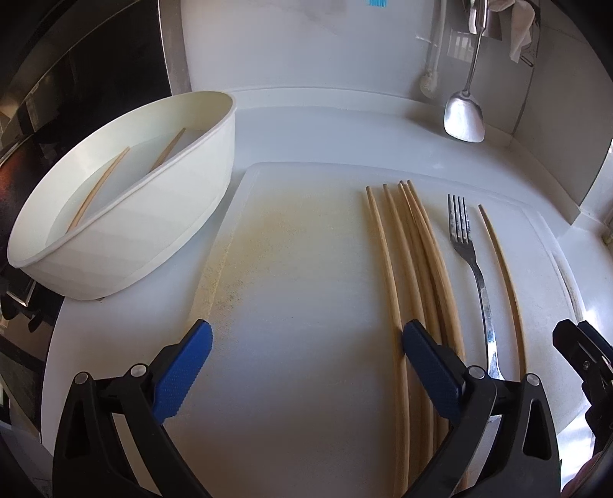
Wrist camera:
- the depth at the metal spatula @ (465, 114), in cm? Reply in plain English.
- The metal spatula @ (465, 114) sits 29.0 cm from the camera.
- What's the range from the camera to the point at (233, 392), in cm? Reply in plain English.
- Seen from the camera, the point at (233, 392) lies at a depth of 10.2 cm.
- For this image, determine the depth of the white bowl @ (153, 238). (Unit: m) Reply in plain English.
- The estimated depth of the white bowl @ (153, 238) from the camera is 0.127 m.
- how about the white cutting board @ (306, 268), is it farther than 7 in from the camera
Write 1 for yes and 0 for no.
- 0
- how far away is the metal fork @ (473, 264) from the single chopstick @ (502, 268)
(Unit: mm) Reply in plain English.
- The vector from the single chopstick @ (502, 268) to the metal fork @ (473, 264) has a length of 37 mm.
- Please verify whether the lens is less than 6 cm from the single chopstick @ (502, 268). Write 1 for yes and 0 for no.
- 0
